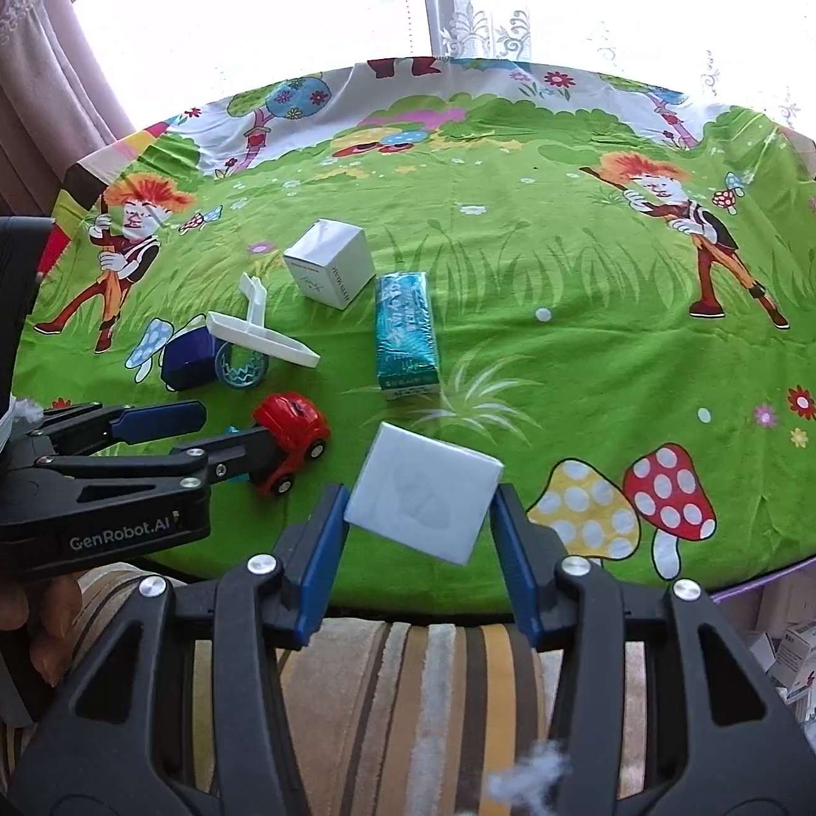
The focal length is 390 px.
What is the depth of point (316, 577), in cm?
7.7
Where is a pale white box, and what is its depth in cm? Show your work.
Pixel: (425, 499)
Opposite edges: (361, 467), (485, 516)
Apparent size = sqrt((485 - 361)**2 + (516 - 467)**2) = 133 px
Actual size ~ 3.9 cm
Depth = focal length * actual size / apparent size = 390 * 3.9 / 133 = 11.4 cm
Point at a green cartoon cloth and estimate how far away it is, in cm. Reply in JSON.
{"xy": [539, 282], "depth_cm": 24.4}
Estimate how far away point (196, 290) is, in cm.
28.9
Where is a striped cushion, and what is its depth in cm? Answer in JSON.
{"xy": [415, 690], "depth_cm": 10.5}
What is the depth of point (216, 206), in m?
0.365
